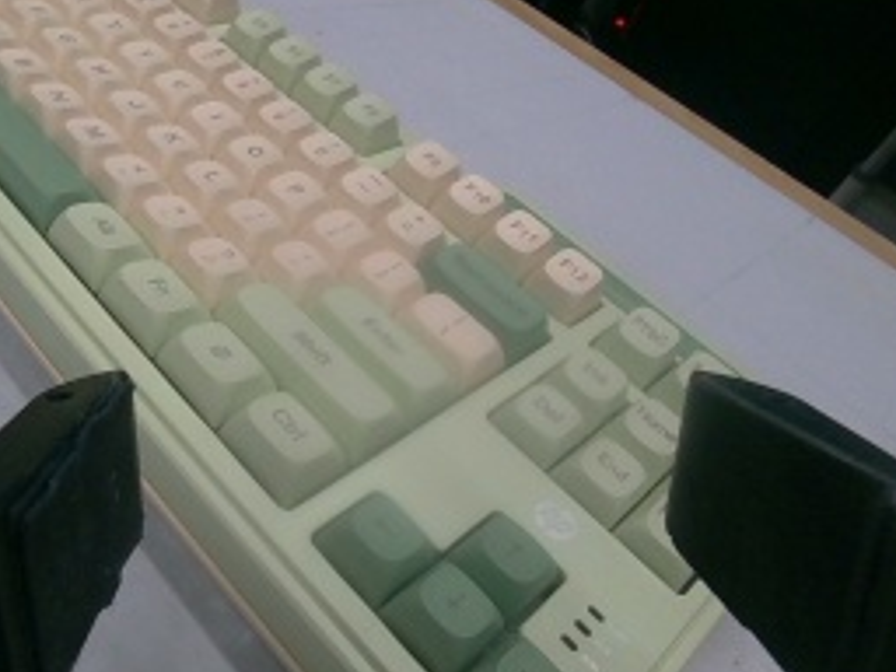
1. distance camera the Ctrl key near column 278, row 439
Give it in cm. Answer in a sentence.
From where the picture was taken, the Ctrl key near column 278, row 439 is about 15 cm away.
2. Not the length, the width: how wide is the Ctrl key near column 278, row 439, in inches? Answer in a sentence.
Width-wise, the Ctrl key near column 278, row 439 comes in at 1 in.
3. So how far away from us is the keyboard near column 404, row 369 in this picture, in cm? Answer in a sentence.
Measured from the camera, the keyboard near column 404, row 369 is 18 cm away.
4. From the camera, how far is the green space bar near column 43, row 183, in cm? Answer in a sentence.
Relative to the camera, the green space bar near column 43, row 183 sits at a depth of 19 cm.
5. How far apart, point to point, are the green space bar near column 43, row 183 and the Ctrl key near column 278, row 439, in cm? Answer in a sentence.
In the real scene, the green space bar near column 43, row 183 and the Ctrl key near column 278, row 439 are separated by 9 cm, point to point.
